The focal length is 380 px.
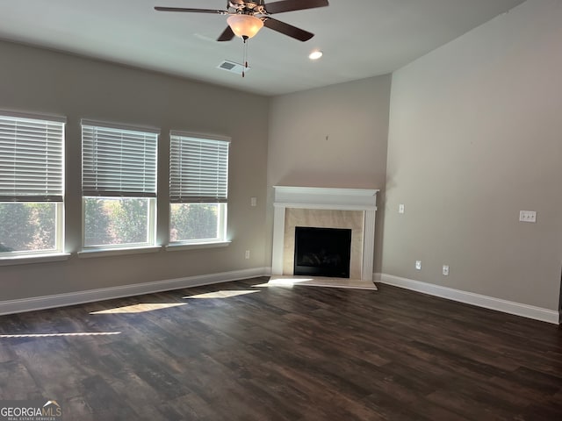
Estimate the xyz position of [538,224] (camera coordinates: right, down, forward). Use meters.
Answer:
(2.86, 0.16, 4.25)

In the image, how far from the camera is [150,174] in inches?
197

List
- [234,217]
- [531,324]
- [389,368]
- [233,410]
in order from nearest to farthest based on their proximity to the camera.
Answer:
1. [233,410]
2. [389,368]
3. [531,324]
4. [234,217]

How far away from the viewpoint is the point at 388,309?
14.9 ft

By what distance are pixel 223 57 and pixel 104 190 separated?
83.9 inches

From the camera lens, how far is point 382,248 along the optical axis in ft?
19.1

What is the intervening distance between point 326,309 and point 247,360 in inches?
63.3

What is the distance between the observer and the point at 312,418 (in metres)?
2.32

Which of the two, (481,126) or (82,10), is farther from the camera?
(481,126)

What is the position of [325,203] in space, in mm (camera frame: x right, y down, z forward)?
(679, -114, 5859)

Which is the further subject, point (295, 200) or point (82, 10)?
point (295, 200)

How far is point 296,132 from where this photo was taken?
6.11 m

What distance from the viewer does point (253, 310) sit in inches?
172

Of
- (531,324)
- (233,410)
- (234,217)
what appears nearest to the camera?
(233,410)

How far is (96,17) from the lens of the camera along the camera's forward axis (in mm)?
3449

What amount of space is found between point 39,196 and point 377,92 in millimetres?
4620

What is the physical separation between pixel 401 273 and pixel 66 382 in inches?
172

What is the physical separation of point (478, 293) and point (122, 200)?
15.0 ft

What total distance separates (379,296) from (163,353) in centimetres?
296

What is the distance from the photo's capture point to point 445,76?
197 inches

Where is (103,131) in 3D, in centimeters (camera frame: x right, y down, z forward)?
(-212, -95, 457)

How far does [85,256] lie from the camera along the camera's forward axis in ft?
14.7

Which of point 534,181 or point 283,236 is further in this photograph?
point 283,236
